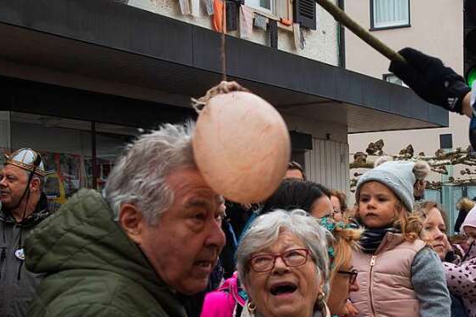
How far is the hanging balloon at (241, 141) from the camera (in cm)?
173.8
